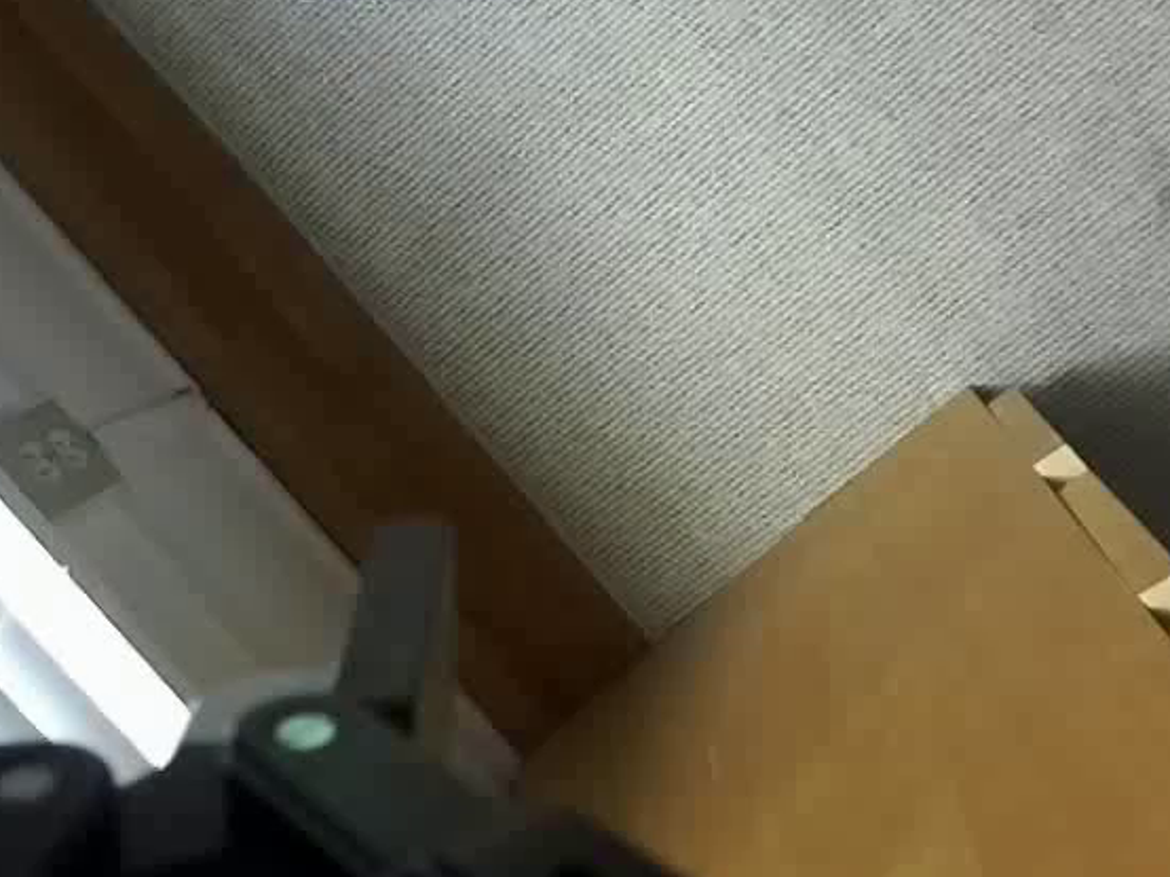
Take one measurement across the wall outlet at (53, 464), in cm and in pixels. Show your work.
Actual size ~ 7.4 cm
Edges: (10, 411), (85, 502)
Size in pixels = sqrt((85 - 10)**2 + (502 - 411)**2) = 118 px
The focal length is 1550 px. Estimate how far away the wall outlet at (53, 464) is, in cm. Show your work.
Depth = focal length * actual size / size in pixels = 1550 * 7.4 / 118 = 97.2 cm
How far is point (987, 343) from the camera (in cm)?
117.7
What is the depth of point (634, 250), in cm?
119.8
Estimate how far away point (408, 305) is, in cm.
123.6
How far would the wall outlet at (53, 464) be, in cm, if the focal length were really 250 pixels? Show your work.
Depth = focal length * actual size / size in pixels = 250 * 7.4 / 118 = 15.7 cm
